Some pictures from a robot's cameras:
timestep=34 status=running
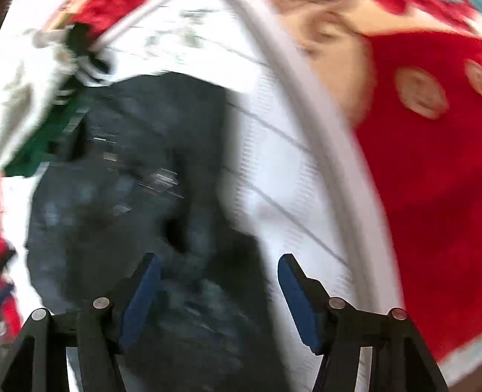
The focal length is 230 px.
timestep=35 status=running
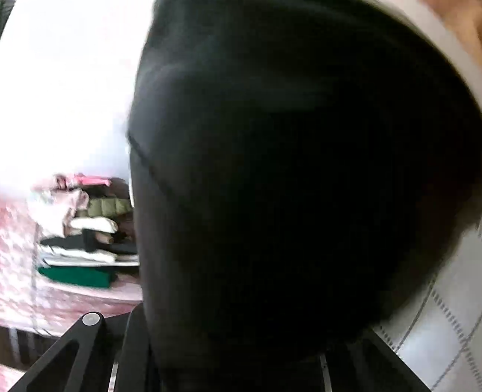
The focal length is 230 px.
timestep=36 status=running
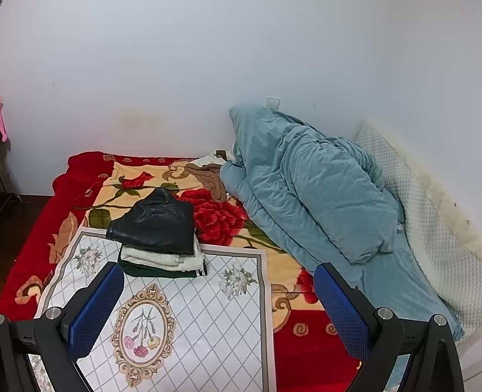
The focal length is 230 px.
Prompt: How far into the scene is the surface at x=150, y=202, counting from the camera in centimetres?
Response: 89 centimeters.

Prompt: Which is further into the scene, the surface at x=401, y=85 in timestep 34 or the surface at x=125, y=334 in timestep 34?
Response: The surface at x=401, y=85 in timestep 34.

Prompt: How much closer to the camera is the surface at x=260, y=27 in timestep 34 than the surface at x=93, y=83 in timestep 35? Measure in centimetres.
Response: 76 centimeters.

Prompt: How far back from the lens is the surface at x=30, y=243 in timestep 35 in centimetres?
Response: 145 centimeters.

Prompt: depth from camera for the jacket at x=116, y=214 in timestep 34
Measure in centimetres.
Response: 22 centimeters.

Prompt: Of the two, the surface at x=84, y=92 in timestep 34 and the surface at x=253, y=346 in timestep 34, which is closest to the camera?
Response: The surface at x=253, y=346 in timestep 34.

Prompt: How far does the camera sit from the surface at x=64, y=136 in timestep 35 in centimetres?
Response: 121 centimeters.

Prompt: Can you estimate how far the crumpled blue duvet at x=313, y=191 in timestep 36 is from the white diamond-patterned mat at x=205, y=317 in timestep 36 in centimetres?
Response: 70 centimeters.

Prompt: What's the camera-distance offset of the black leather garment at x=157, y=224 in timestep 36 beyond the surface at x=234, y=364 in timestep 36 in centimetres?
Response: 19 centimeters.

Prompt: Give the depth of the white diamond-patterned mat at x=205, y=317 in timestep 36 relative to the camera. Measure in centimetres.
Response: 79 centimeters.

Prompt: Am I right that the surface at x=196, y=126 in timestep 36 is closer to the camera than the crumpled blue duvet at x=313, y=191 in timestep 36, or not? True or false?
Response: False.

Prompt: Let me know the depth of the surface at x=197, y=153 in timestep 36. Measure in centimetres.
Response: 154 centimeters.

